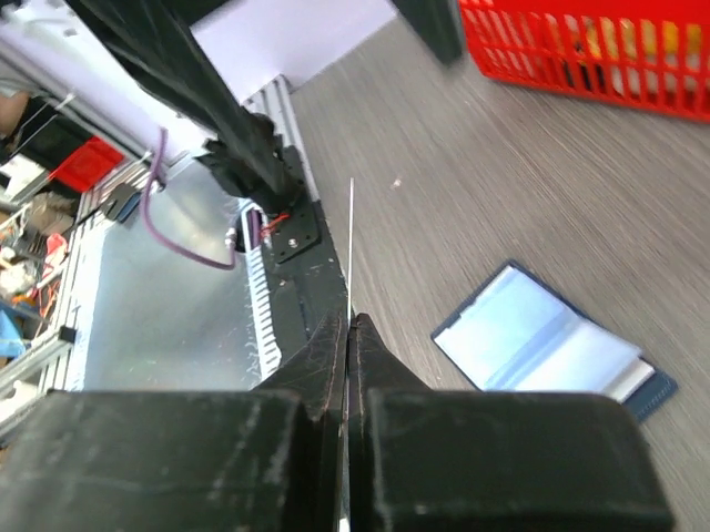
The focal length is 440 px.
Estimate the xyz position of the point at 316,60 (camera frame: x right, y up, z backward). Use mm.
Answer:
(-70, 362, -761)

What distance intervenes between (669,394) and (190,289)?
56.4cm

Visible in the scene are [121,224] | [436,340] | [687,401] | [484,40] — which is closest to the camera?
[687,401]

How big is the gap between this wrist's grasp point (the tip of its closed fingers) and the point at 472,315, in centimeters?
25.4

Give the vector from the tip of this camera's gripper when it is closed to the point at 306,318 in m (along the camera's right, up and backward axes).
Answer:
(-0.053, -0.041, -0.335)

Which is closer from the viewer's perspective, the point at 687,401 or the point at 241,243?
the point at 687,401

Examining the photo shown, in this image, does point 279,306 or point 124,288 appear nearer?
point 279,306

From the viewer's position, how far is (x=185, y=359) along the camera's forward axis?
560mm

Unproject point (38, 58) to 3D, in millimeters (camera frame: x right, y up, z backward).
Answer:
(-467, 305, -631)

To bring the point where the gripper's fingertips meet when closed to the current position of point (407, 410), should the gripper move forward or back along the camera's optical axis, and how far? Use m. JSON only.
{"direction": "back", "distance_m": 0.116}

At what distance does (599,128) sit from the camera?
0.403m

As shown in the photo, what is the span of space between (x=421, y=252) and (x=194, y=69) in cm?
33.3

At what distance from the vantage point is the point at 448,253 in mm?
428

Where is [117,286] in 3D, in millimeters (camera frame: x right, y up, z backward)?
(-410, -36, -739)

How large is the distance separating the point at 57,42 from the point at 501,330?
1.498 ft

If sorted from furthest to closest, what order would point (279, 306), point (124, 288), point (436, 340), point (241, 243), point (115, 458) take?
point (124, 288) > point (241, 243) > point (279, 306) > point (436, 340) > point (115, 458)

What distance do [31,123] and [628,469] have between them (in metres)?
1.192

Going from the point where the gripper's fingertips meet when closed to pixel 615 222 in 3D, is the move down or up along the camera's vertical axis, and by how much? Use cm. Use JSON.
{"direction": "up", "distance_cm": 5.4}

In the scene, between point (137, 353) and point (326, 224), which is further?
point (137, 353)

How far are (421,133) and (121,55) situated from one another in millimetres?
400

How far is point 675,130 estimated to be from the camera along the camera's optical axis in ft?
1.198

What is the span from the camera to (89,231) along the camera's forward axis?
90.6 centimetres

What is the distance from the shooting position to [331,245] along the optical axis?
0.518m

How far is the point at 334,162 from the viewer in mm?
585

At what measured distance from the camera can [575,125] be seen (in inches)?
16.42

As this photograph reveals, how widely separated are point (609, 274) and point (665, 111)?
0.152m

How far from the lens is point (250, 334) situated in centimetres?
52.0
